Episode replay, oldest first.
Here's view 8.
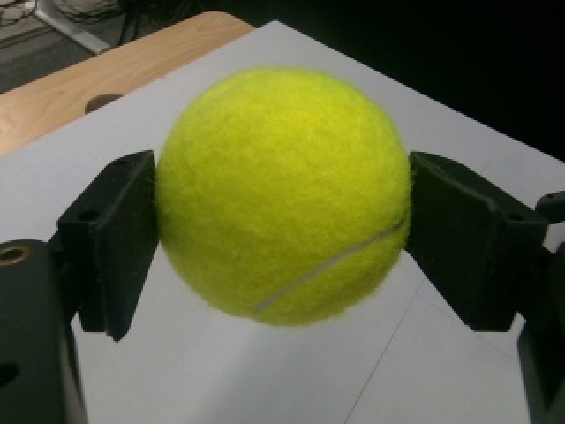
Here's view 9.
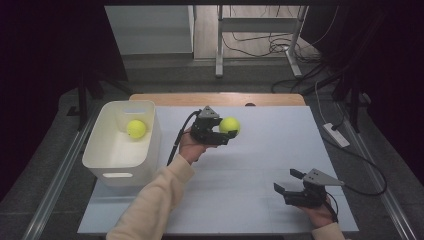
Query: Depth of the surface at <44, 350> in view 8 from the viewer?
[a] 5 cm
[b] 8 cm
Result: [a]
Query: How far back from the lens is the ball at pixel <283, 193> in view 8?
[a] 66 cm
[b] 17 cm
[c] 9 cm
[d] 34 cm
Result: [c]
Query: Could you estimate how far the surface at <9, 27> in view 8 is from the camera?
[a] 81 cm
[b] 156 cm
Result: [b]
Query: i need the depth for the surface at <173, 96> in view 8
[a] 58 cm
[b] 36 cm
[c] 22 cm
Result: [b]
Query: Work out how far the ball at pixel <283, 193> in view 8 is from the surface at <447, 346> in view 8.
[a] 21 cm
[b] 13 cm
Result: [a]
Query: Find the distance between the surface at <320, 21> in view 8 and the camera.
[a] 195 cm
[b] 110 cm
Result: [b]
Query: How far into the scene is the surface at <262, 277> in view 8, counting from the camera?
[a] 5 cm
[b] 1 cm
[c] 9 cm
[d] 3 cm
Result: [c]
